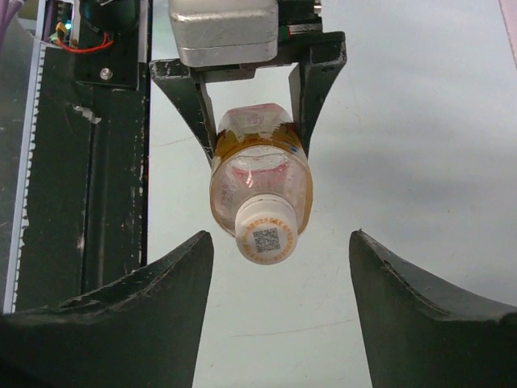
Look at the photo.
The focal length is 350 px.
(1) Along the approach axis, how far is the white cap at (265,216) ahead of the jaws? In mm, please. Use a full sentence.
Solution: Depth-wise, along the approach, the white cap at (265,216) lies in front of the fingers by 13 mm.
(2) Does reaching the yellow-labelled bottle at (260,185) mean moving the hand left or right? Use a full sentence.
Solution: To bring the tool in line with the yellow-labelled bottle at (260,185), nudge it left.
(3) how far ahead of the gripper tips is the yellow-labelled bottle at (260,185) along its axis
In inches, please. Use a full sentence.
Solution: The forward offset of the yellow-labelled bottle at (260,185) from the gripper's fingertips along the gripper's pointing direction is 1.5 in.
